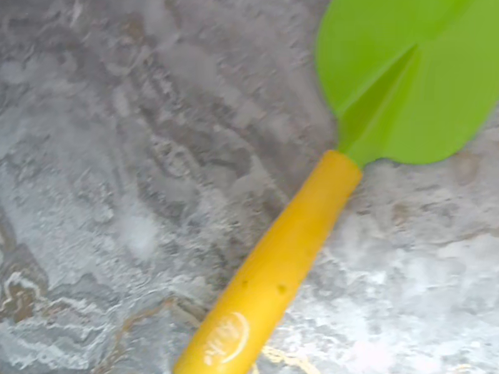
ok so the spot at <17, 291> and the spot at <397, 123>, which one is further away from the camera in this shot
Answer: The spot at <17, 291> is the farther one.
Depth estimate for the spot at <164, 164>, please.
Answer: The spot at <164, 164> sits about 0.188 metres away.
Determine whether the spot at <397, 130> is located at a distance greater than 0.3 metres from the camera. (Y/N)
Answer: N
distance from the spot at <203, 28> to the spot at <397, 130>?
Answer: approx 0.082 metres
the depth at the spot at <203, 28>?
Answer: The spot at <203, 28> sits about 0.181 metres away.
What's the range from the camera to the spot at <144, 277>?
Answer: Approximately 0.193 metres.
